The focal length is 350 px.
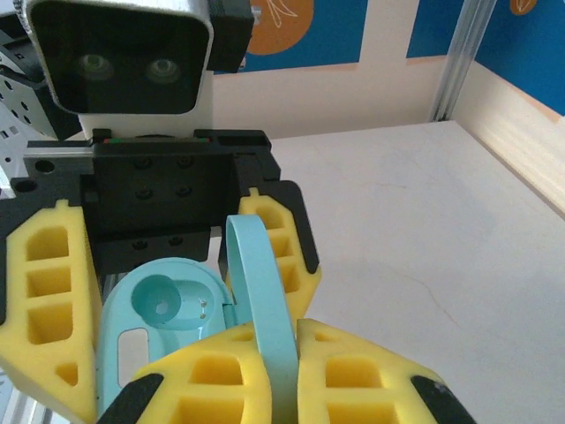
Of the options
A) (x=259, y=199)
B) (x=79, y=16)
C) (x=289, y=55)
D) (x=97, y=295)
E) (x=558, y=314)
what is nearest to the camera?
(x=79, y=16)

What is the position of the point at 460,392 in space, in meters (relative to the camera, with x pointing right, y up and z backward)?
(0.200, -0.201, -0.382)

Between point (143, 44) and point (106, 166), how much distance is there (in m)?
0.052

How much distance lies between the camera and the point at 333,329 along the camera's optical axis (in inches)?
3.27

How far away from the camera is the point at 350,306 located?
0.459 metres

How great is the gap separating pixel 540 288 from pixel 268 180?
511 millimetres

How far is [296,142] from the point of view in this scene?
0.738m

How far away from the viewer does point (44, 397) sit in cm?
9.0

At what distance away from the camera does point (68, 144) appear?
12.7 centimetres

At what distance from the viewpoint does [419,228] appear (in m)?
0.561

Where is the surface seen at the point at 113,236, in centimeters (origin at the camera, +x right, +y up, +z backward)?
(-6.8, -1.0, -14.1)

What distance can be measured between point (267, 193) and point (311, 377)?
0.271ft

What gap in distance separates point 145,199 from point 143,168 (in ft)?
0.045

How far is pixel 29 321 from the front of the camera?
92mm

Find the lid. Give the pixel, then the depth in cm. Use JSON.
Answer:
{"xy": [260, 300], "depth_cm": 7.5}

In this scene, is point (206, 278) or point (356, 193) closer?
point (206, 278)

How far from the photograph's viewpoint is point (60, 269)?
0.327 feet

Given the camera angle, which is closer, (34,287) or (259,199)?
(34,287)
